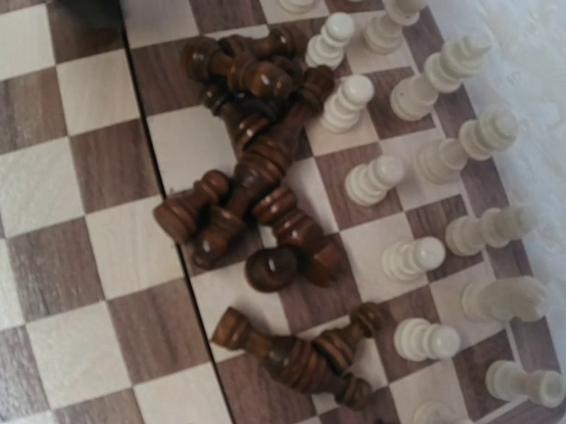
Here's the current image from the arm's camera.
Operator: Work out how far pixel x=236, y=229 is from the camera's viewpoint. Give it in metres. A rough figure will do. Just the number.
Robot: 0.15
Operator: Tell me the distance between the camera and pixel x=467, y=318. Give it in metres. A rough figure will do. Just the number.
Robot: 0.17
Operator: Is pixel x=119, y=145 in excess of 0.3 m from the lens? (yes/no)
Robot: No.
Operator: how far away is pixel x=245, y=22 from the camera in this shot
Give it in metres. A rough figure will do. Just the number.
Robot: 0.18
Operator: please estimate depth for pixel x=93, y=133
Give it in metres. A rough figure will do. Just the number.
Robot: 0.16
Operator: Measure pixel x=119, y=145 to pixel x=467, y=318, straight line. Give it in metres. A rough figure will do. Just the number.
Robot: 0.15
